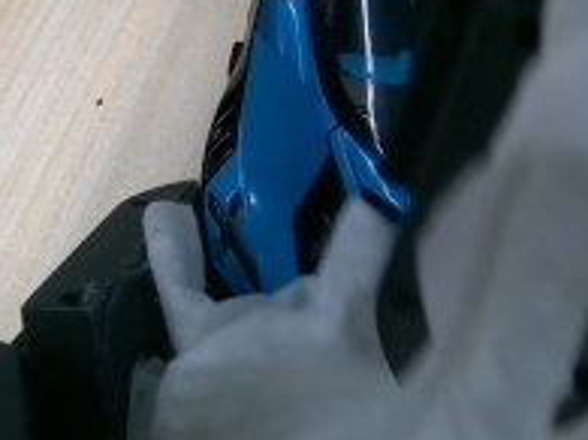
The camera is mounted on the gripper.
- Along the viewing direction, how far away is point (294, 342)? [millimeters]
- About 61 mm.
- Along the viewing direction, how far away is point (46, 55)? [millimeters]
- About 135 mm.
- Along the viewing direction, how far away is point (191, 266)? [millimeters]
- About 78 mm.
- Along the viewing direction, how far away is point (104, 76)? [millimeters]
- About 131 mm.
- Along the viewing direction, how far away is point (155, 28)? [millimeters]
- About 135 mm.
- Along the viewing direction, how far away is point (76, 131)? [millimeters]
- About 126 mm.
